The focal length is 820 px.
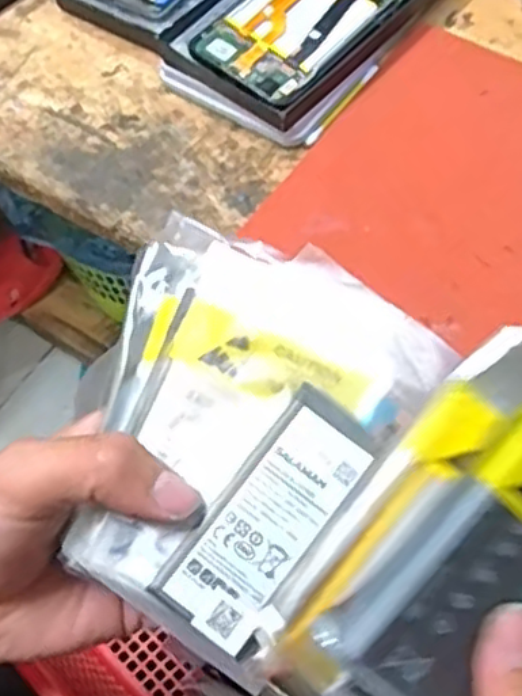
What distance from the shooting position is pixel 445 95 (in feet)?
1.534

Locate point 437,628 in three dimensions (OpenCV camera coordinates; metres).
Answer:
(0.054, 0.086, 0.247)

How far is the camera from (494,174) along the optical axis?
438mm

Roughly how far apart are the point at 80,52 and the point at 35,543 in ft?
1.139

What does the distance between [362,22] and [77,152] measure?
17.6cm

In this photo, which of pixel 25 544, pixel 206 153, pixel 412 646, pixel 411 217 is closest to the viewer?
pixel 412 646

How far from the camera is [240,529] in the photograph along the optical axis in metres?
0.271

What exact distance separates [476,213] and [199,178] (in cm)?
15.2

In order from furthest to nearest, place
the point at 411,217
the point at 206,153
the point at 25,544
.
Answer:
the point at 206,153, the point at 411,217, the point at 25,544

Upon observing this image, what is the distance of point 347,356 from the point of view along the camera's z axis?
0.942 feet

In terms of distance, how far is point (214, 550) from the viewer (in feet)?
0.884

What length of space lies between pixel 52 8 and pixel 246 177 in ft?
0.610

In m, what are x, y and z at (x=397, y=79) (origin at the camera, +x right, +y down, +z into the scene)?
(0.078, -0.153, 0.476)

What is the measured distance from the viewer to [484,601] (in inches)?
9.66

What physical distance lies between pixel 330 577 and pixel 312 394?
61mm

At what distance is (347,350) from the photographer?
11.33 inches

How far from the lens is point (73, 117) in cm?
49.3

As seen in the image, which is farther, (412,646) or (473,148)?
(473,148)

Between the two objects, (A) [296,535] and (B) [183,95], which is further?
(B) [183,95]

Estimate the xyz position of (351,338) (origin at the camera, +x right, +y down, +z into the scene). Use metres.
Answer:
(0.032, -0.003, 0.290)

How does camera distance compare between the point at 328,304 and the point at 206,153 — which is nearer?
the point at 328,304

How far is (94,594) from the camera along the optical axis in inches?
11.75

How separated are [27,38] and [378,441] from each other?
38.3cm
